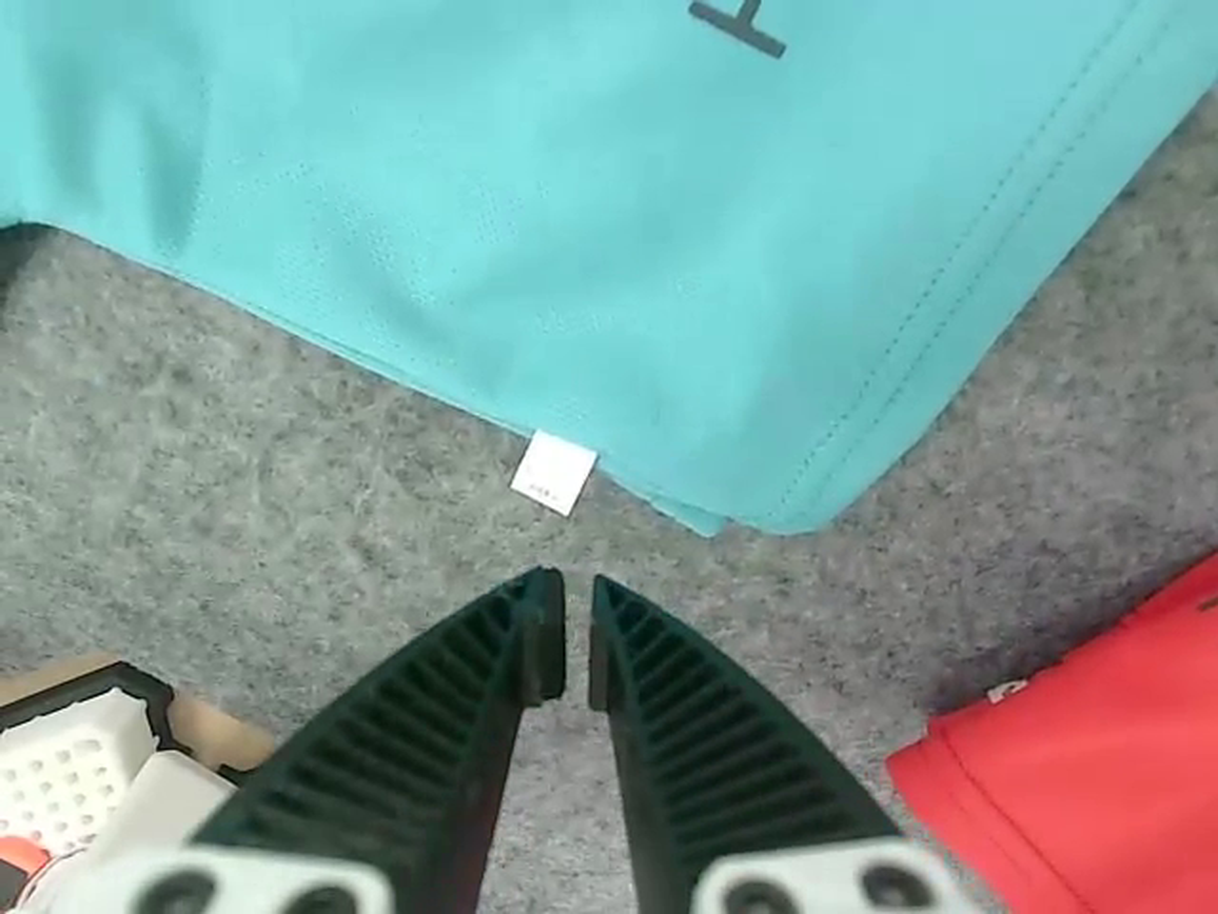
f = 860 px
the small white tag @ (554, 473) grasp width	1.6 cm
